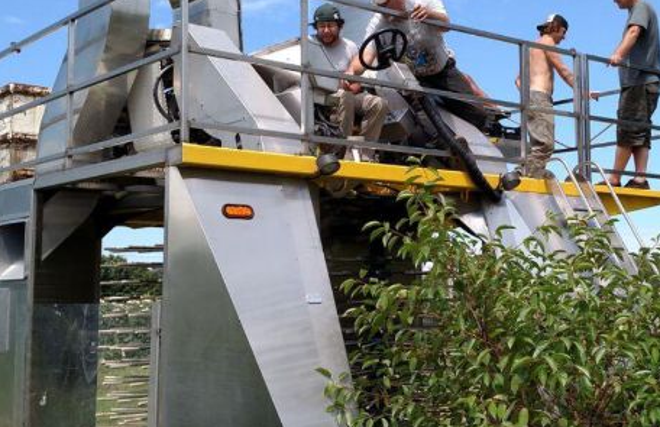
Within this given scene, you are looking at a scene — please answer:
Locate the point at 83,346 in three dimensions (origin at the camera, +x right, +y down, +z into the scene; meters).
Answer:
(-1.77, 0.95, 7.62)

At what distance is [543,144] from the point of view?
7.87 metres

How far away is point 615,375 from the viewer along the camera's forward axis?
5.28 m

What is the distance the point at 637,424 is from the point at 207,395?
2.27m

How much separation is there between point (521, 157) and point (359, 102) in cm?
140

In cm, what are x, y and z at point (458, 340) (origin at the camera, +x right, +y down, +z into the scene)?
(69, 68, 557)

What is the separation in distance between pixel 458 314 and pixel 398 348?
551mm

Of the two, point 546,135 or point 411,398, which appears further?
point 546,135

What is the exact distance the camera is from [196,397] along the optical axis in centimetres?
570

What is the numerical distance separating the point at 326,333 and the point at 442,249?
2.80 ft

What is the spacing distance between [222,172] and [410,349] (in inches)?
57.8

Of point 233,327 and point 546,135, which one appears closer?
point 233,327

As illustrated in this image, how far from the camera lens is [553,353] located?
5099mm

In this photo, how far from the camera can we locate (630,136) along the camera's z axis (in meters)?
8.72

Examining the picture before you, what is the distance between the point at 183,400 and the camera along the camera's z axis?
5693mm

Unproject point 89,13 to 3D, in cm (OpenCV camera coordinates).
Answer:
(-171, -142, 748)

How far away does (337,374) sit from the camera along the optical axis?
19.4 feet

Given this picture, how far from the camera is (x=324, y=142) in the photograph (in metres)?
6.23

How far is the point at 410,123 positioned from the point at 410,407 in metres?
2.52

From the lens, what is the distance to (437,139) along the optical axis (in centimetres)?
727

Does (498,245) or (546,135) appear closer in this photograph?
(498,245)
